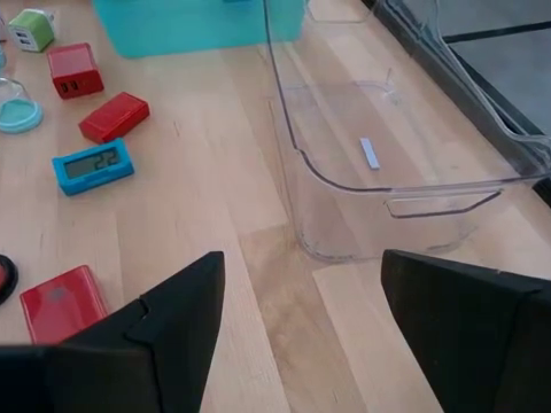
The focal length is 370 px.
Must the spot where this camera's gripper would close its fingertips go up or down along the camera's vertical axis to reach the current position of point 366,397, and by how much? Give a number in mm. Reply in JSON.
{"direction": "down", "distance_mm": 108}

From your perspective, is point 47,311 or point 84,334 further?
point 47,311

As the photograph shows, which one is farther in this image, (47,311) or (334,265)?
(334,265)

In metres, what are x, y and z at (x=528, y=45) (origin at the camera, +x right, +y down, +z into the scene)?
(1.469, -0.936, 2.146)

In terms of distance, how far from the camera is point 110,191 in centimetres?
32.9

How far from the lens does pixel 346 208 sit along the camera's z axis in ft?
1.100

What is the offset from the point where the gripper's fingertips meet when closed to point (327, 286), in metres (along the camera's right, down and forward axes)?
(0.031, 0.044, 0.181)

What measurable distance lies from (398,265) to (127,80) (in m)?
0.415

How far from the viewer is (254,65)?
452mm

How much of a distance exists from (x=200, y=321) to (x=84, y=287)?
0.205 metres

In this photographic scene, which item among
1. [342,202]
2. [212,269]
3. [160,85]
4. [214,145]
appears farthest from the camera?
[160,85]

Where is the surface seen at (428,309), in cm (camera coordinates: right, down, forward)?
(3.3, 2.2, 8.1)

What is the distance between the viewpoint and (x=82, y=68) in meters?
0.388

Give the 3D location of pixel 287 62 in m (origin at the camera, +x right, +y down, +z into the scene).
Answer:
(0.015, -0.179, 0.460)

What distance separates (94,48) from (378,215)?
1.288 ft

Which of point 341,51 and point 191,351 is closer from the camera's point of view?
point 191,351

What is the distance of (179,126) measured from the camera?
38.3 cm

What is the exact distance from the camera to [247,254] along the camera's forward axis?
302 millimetres

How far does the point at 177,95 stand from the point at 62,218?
0.594 feet

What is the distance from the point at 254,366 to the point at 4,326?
0.579ft

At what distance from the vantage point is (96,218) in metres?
0.312

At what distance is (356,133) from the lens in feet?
1.290

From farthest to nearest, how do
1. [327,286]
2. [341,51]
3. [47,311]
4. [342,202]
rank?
[341,51] > [342,202] > [327,286] > [47,311]

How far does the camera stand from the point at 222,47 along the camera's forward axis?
0.469m

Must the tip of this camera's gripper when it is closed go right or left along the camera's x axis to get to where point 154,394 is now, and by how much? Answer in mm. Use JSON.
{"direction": "left", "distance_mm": 29}

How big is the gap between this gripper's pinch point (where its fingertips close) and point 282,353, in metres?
0.171

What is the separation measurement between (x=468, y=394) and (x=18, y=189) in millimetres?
369
